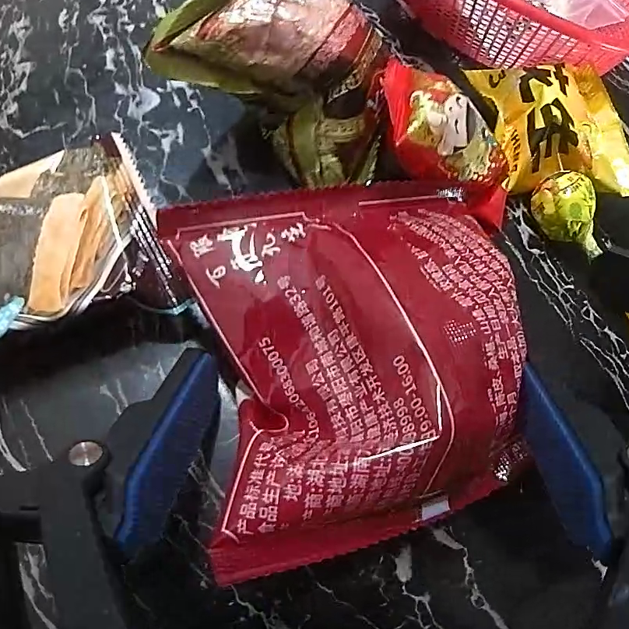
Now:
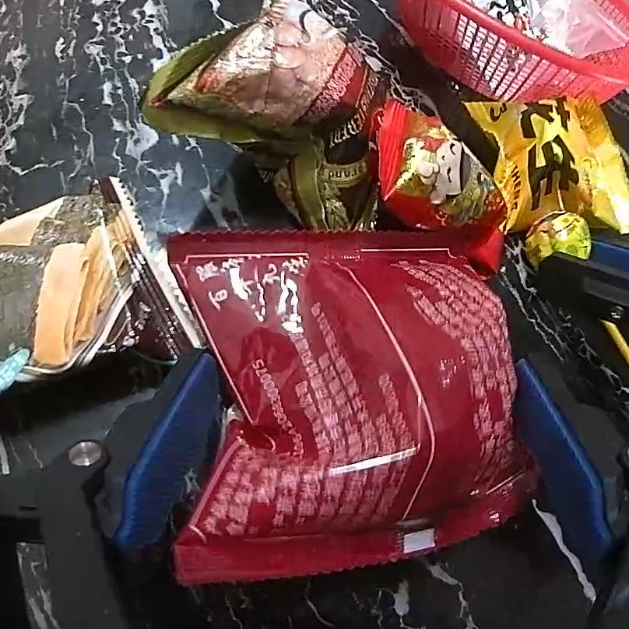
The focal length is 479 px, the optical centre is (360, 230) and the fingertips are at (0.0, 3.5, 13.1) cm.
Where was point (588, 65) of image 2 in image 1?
[588, 32]
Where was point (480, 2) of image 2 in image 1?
out of view
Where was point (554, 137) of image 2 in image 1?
[553, 100]
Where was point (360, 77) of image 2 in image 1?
[361, 35]
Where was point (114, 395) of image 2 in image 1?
[111, 348]
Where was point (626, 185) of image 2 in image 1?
[626, 151]
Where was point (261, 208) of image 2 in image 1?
[261, 167]
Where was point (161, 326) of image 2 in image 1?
[159, 274]
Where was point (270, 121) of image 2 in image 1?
[270, 73]
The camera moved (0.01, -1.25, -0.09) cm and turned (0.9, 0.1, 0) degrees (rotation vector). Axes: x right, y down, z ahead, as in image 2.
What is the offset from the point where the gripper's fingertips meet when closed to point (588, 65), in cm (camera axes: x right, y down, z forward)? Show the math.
In image 1: (588, 32)
Lens distortion: too large to triangulate
Estimated depth: about 18.4 cm
Right of the camera: about 10.0 cm
Down from the camera: about -7.3 cm
Offset = (right, down, depth) - fingertips = (10.0, -7.3, 18.4) - (0.0, 3.5, 13.1) = (10.0, -10.8, 5.3) cm
If I closed now, would that point be between the fingertips? no
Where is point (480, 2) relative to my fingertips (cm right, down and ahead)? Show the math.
In image 1: out of view, so can't triangulate
Estimated depth: about 25.3 cm
Right of the camera: about 7.1 cm
Down from the camera: about -13.5 cm
Offset = (right, down, depth) - fingertips = (7.1, -13.5, 25.3) - (0.0, 3.5, 13.1) = (7.1, -17.0, 12.2) cm
If I closed now, would that point be between the fingertips? no
